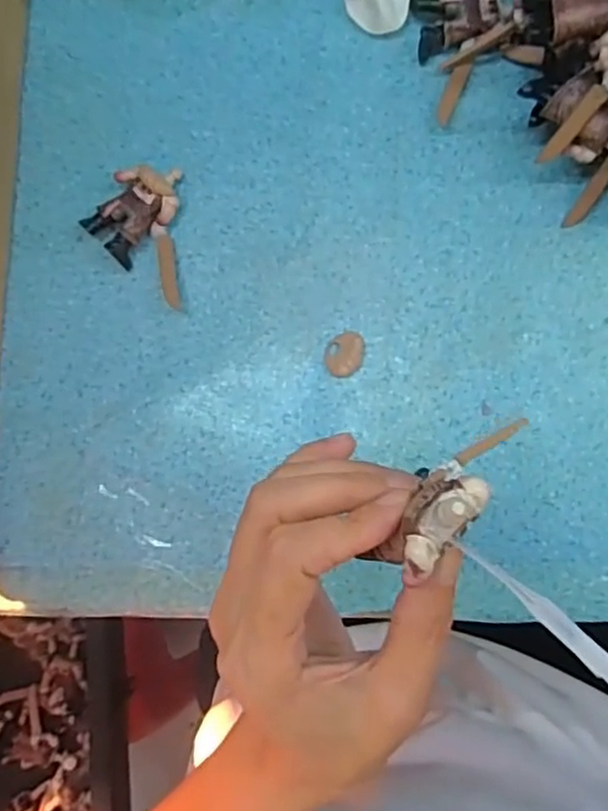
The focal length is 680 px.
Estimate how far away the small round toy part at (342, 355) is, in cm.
36.7
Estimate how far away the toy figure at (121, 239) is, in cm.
38.4
